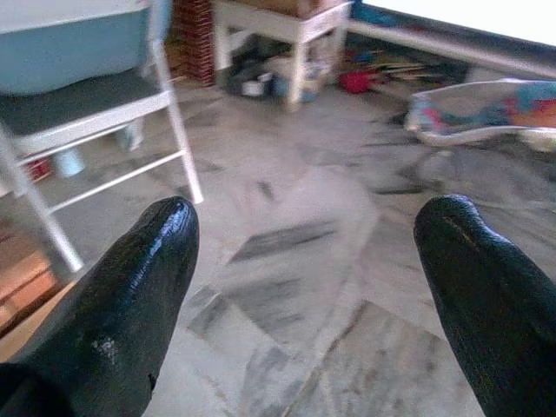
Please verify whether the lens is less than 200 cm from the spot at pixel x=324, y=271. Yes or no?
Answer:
Yes.
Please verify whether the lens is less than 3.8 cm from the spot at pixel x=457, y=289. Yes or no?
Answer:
No.
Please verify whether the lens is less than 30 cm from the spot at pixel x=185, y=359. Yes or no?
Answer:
No.
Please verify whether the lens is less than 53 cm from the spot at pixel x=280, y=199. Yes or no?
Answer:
No.
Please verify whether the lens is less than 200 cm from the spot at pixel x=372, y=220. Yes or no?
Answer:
Yes.
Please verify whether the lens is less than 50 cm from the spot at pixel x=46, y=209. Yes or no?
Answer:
No.
